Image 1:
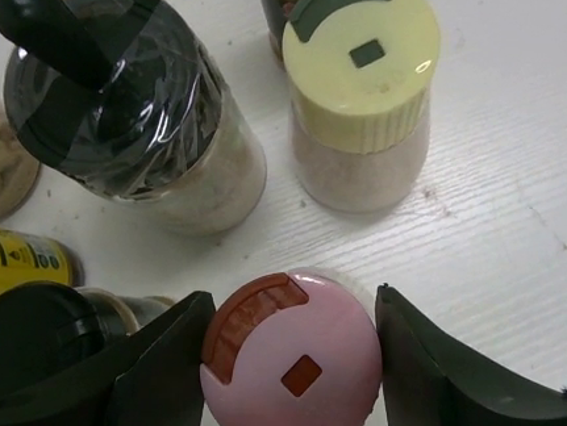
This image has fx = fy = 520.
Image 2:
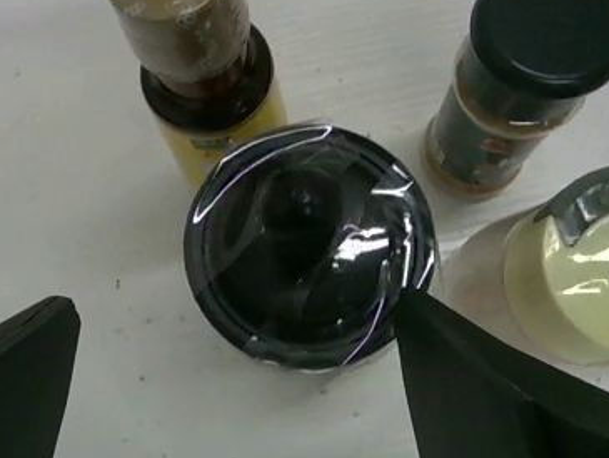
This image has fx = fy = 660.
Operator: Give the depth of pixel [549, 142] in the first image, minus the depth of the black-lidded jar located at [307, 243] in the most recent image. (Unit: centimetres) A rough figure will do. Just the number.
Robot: 11
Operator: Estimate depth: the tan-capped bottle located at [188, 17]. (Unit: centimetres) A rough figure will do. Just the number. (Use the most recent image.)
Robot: 13
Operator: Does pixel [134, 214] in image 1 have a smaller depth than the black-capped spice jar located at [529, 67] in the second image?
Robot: no
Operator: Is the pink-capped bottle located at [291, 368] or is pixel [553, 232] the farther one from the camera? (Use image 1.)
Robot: pixel [553, 232]
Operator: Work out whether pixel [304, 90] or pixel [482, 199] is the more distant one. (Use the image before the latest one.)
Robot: pixel [482, 199]
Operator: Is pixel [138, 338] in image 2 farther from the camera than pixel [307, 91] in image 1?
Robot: yes
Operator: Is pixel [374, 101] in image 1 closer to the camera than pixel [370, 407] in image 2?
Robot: yes
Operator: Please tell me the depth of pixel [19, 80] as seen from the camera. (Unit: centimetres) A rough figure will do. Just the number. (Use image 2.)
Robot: 29
